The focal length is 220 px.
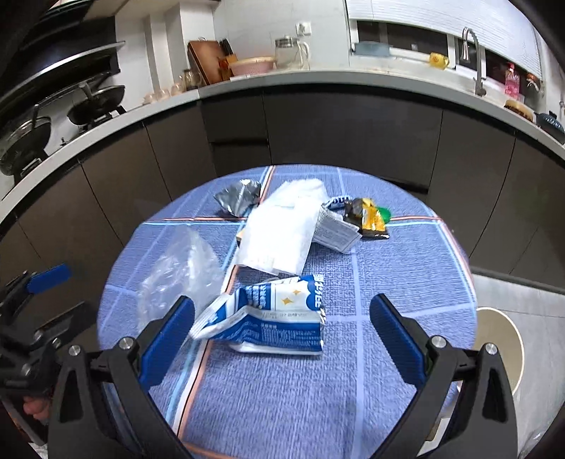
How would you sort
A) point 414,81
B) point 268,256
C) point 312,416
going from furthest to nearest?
1. point 414,81
2. point 268,256
3. point 312,416

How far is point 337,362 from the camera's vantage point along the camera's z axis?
16.8cm

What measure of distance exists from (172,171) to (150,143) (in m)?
0.17

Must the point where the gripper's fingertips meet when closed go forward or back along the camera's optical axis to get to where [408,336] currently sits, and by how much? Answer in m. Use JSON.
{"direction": "back", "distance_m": 0.060}

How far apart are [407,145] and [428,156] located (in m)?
0.09

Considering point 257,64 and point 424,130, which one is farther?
point 257,64

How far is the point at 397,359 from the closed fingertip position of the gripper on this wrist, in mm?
76

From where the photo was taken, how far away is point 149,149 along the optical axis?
705 millimetres

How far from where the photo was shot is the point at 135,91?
91.7cm

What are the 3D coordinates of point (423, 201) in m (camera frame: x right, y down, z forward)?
(0.555, -0.132, 0.729)

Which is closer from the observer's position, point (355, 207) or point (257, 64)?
point (355, 207)

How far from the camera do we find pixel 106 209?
1.938 ft

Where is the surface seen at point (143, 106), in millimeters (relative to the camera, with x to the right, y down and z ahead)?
(-539, -492, 596)

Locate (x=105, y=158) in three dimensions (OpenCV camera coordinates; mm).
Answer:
(-629, -269, 536)

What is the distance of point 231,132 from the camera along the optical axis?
90.7cm

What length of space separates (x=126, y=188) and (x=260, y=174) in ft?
1.91

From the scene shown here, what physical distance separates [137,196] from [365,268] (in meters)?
0.85

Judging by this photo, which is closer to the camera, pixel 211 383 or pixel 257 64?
pixel 211 383

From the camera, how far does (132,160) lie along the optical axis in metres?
0.65

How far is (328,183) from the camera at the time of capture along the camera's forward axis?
412mm

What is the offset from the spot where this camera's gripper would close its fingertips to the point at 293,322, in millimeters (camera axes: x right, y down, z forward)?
(7, 35, 38)

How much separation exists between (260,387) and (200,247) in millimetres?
139

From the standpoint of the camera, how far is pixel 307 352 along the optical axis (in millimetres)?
178

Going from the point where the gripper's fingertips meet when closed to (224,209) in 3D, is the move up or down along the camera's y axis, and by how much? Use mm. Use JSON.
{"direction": "up", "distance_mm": 78}

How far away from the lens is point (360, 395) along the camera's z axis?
0.456 ft

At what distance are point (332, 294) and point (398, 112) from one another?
673mm

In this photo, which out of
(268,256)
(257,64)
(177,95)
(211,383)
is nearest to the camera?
(211,383)
